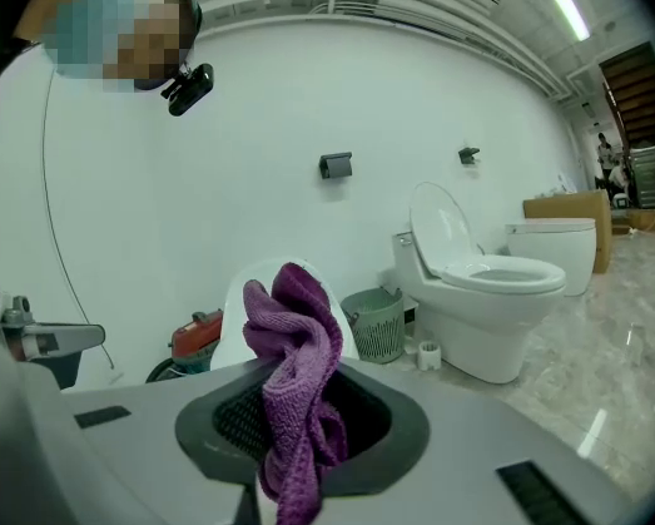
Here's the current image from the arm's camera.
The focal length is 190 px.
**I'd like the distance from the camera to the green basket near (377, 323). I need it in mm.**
832

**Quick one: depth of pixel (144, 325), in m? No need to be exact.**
0.62

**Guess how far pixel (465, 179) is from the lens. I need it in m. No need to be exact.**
1.25

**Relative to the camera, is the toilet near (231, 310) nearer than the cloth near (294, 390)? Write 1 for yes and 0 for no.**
0

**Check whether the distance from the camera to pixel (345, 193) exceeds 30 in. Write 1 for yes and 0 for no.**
1

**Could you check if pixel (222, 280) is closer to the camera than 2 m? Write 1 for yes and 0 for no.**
1

